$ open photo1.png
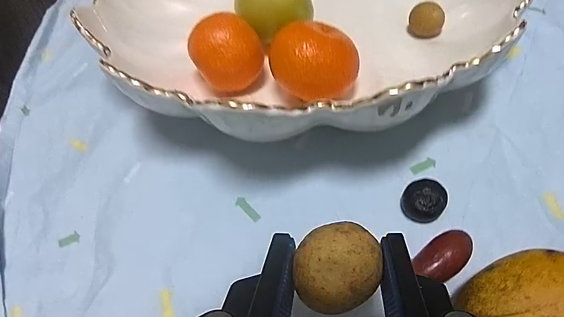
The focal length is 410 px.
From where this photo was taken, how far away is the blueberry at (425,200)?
0.18 metres, roughly.
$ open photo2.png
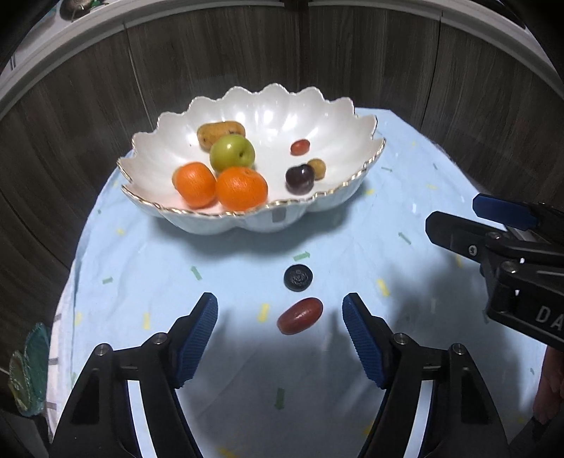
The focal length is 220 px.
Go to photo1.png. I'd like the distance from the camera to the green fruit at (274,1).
Maybe 0.21 metres.
